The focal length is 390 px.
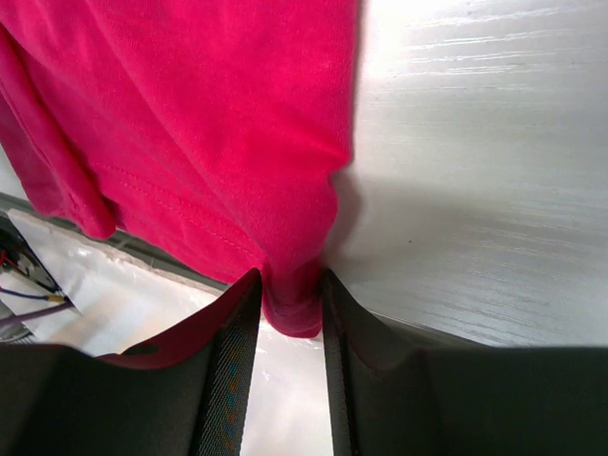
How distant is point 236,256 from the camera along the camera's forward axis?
0.527 feet

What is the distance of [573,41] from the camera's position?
68 mm

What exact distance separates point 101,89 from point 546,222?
141 millimetres

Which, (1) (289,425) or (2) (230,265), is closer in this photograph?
(2) (230,265)

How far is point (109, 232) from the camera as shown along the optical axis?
0.194 meters

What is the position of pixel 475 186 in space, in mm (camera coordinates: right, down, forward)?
(42, -10, 94)

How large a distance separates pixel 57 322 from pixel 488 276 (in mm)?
517

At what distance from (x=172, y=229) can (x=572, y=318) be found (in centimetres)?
14.9

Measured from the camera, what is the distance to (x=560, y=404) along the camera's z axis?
0.030 metres

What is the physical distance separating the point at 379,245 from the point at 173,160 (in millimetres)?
79

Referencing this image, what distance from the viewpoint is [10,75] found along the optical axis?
15.1cm

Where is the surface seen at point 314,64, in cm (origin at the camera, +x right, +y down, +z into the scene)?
(0.3, -3.9, 9.3)

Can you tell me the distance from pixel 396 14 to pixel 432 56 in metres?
0.011

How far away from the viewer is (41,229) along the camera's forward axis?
0.949 feet

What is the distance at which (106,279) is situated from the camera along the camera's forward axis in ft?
0.906

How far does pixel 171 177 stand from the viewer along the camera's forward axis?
15.4 centimetres

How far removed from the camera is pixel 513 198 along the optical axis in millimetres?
91

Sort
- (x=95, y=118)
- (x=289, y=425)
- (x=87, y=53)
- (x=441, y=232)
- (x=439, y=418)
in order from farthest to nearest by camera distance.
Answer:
(x=289, y=425)
(x=95, y=118)
(x=87, y=53)
(x=441, y=232)
(x=439, y=418)

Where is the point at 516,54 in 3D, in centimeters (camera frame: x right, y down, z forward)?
(4.1, -3.3, 7.4)

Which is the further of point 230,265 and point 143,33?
point 230,265

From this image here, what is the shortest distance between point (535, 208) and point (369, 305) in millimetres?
70

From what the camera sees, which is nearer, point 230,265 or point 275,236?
point 275,236

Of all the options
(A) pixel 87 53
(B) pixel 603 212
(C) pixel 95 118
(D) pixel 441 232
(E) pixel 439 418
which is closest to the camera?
(E) pixel 439 418
